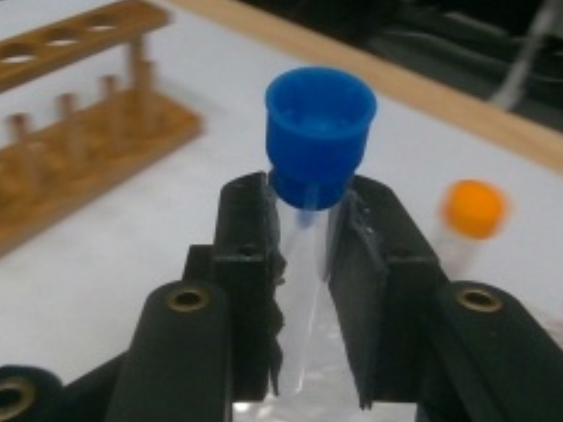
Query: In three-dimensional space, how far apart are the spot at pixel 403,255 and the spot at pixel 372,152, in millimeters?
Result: I get 334 millimeters.
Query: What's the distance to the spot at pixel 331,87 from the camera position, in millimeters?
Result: I'd estimate 65 millimeters.
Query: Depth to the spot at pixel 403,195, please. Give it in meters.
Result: The spot at pixel 403,195 sits about 0.370 meters away.
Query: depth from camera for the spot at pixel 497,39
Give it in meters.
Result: About 2.078 meters.
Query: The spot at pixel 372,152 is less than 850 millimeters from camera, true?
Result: Yep.
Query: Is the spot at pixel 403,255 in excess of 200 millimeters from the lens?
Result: Nope.
